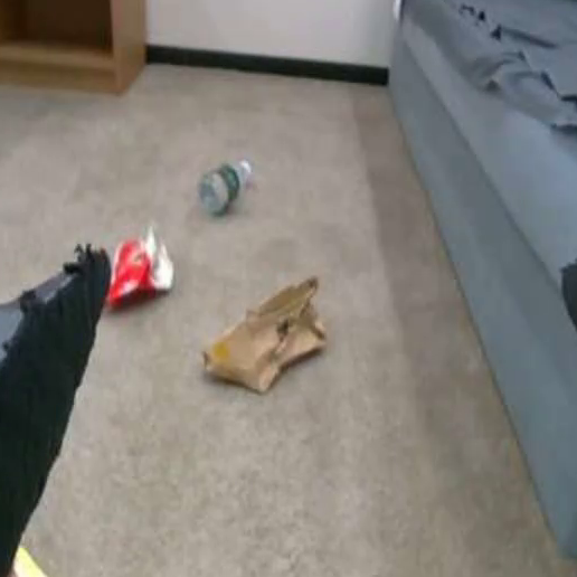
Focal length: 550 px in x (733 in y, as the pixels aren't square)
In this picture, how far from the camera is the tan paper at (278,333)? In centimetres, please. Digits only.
75.8

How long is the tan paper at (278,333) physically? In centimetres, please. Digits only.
15.6

